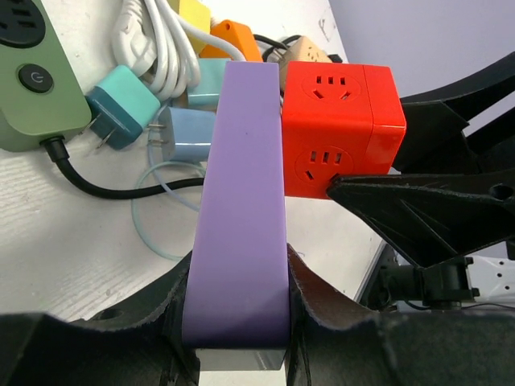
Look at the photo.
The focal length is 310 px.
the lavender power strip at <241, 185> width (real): 3 cm
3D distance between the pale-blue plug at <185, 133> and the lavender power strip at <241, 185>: 15 cm
